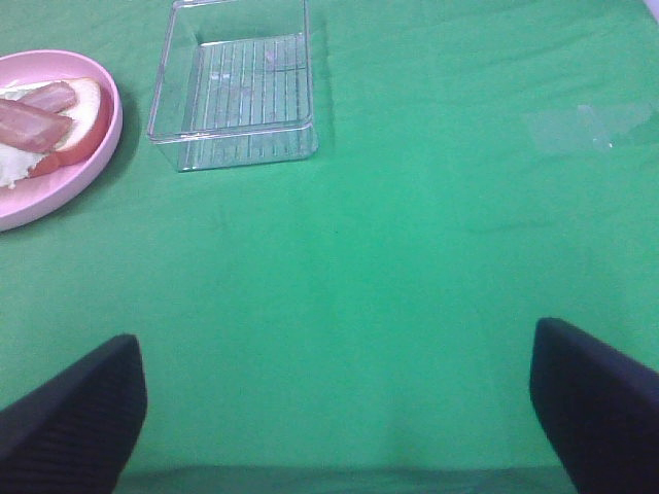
From the lens, the spot at pixel [99, 106] is about 17.8 inches away.
The z-distance from the camera to the spot at pixel [306, 97] is 18.1 inches.
From the spot at pixel [387, 295] to the spot at pixel [441, 387] it is 2.8 inches.
The camera depth at the spot at pixel [465, 85] is 18.3 inches.
